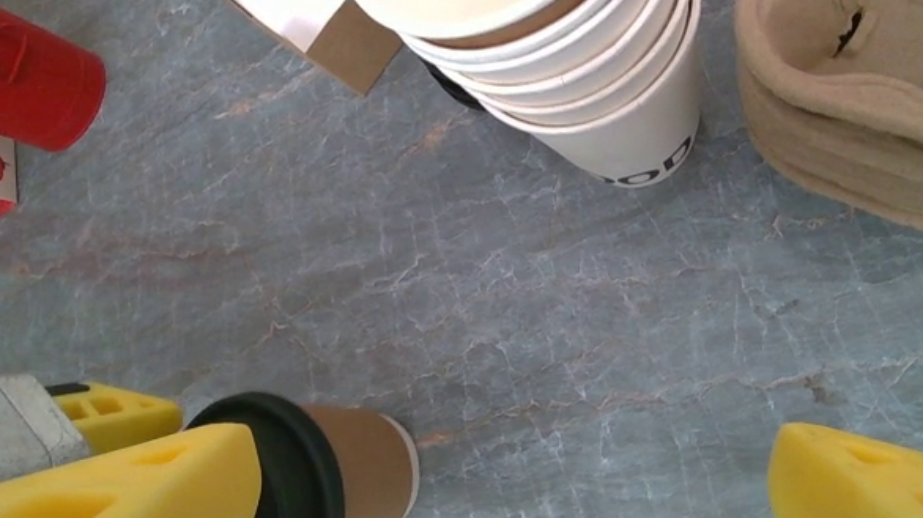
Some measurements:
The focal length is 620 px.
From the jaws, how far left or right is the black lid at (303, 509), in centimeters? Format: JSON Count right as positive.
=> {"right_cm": -7.5}
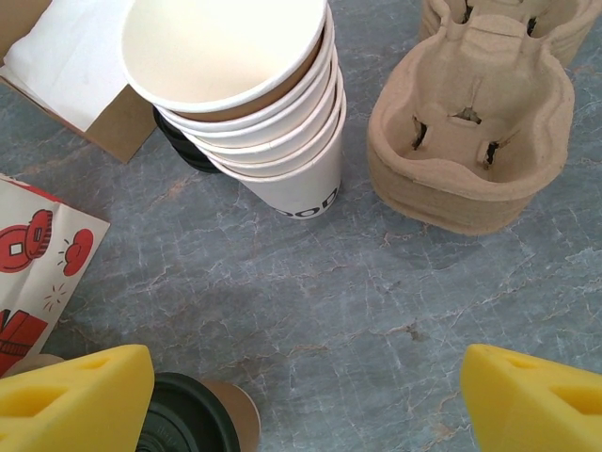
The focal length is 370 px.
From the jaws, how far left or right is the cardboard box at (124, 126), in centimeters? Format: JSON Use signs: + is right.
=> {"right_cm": -16.2}
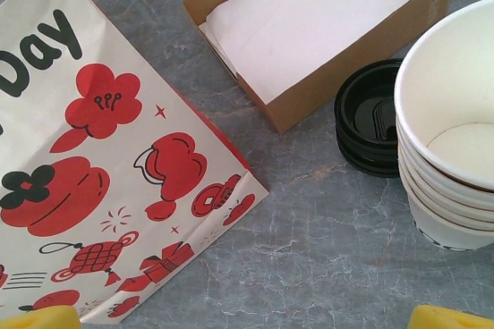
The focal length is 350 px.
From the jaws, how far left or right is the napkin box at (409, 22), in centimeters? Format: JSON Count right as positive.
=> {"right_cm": 15.8}
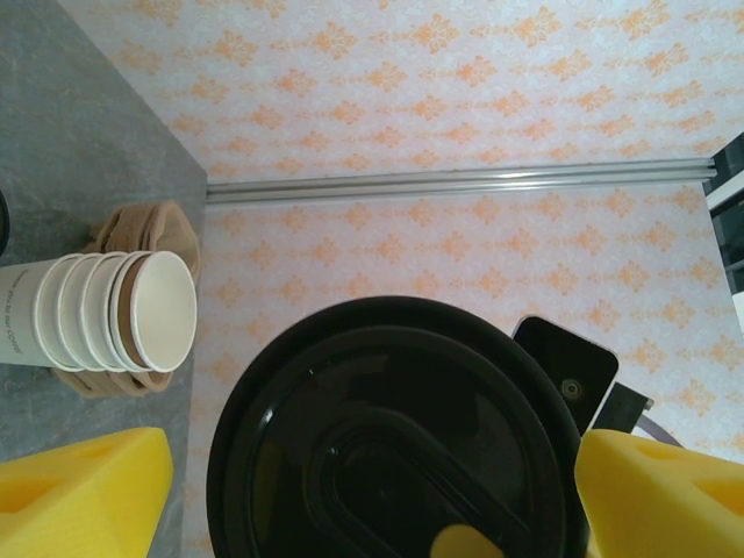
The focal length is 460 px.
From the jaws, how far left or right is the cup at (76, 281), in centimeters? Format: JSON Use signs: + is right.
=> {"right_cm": -19.9}
